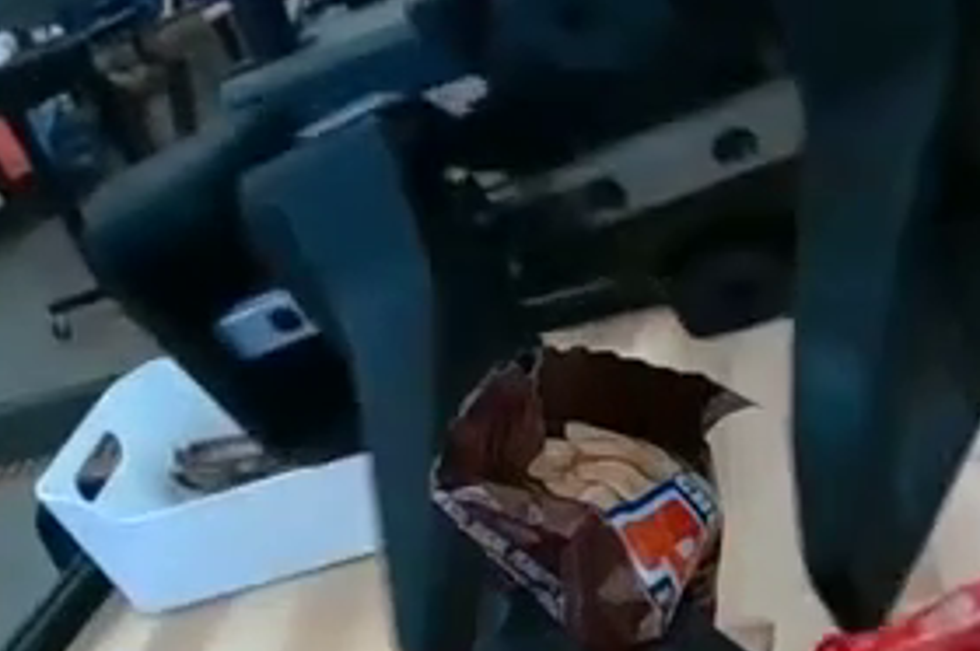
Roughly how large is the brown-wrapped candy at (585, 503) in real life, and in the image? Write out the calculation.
Real span ≈ 2.7 cm
Endpoints: (436, 478), (719, 526)
Apparent span = √((719 − 436)² + (526 − 478)²) = 287 px
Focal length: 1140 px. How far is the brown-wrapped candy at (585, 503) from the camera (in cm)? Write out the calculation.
Distance from the camera = focal length × real span ÷ apparent span = 1140 × 2.7 ÷ 287 = 10.7 cm
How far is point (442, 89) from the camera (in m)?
0.172
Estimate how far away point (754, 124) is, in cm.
15.9
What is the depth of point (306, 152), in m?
0.159
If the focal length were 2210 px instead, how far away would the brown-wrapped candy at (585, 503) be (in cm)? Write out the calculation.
Distance from the camera = focal length × real span ÷ apparent span = 2210 × 2.7 ÷ 287 = 20.8 cm
